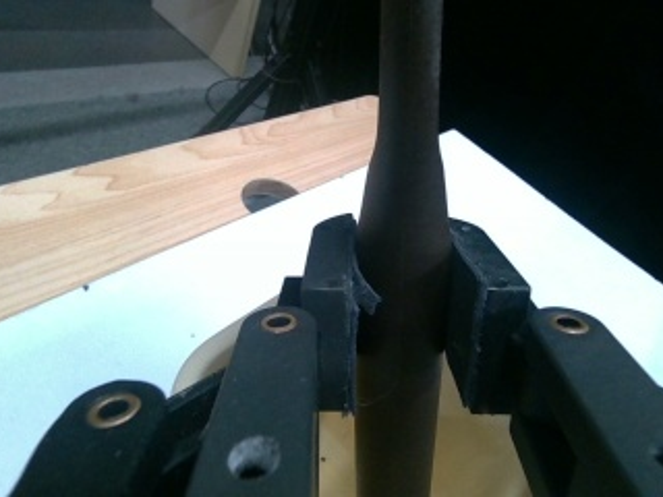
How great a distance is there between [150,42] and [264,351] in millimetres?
2003

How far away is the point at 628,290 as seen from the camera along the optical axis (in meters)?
0.384

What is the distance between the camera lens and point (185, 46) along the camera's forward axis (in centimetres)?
183.8

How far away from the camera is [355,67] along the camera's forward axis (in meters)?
1.340

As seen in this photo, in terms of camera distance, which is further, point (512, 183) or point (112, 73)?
point (112, 73)

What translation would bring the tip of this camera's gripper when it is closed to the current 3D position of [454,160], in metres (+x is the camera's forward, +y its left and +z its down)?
(0.329, -0.108, -0.089)

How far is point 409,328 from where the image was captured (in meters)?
0.090

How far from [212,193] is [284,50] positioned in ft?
3.975

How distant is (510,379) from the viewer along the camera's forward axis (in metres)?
0.081

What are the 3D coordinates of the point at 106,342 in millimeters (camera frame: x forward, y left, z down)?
(207, 102, 43)

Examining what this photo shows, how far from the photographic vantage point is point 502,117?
1.089 meters

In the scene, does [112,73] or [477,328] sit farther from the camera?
[112,73]

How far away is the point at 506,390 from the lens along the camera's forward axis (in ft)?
0.269

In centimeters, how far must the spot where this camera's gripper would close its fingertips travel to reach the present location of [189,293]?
15.7

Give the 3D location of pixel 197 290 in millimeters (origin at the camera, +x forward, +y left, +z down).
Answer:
(242, 71, 23)

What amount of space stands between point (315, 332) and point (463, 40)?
1184 millimetres

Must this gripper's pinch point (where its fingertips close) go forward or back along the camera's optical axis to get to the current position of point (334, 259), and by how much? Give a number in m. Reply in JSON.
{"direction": "back", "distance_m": 0.022}

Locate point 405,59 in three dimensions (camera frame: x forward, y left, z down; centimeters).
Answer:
(7.8, -1.3, -3.3)

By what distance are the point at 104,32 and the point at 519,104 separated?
1523 mm

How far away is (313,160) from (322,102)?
110.6cm

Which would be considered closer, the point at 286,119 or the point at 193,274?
the point at 193,274

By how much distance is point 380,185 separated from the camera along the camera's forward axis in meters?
0.086

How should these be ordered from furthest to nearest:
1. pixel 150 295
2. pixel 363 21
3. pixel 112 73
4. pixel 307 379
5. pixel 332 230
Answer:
pixel 112 73, pixel 363 21, pixel 150 295, pixel 332 230, pixel 307 379

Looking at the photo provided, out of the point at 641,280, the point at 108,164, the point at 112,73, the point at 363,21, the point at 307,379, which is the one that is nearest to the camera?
the point at 307,379

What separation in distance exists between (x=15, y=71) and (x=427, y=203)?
68.12 inches

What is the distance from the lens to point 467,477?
22.1 centimetres

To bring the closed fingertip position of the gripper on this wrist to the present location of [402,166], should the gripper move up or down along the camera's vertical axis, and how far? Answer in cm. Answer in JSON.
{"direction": "up", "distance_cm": 1.7}
